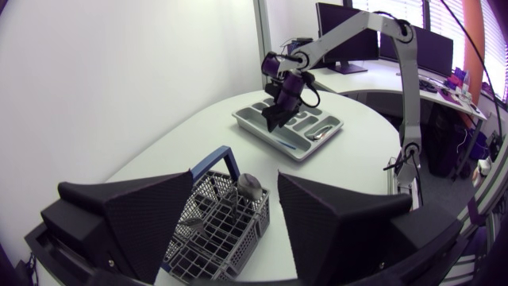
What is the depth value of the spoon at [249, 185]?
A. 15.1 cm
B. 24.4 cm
B
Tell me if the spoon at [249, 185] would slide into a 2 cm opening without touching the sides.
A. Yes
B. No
B
